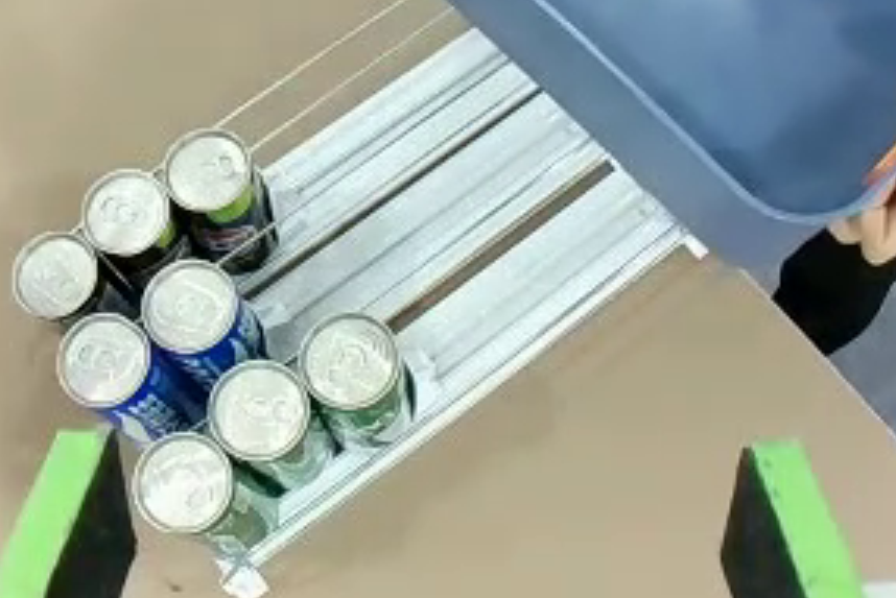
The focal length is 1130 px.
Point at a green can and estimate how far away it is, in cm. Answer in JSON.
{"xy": [192, 489], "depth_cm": 54.1}
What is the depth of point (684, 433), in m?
0.675
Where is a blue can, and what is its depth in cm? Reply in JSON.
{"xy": [198, 317], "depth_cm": 57.8}
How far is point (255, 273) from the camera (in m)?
0.731
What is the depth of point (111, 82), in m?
0.809
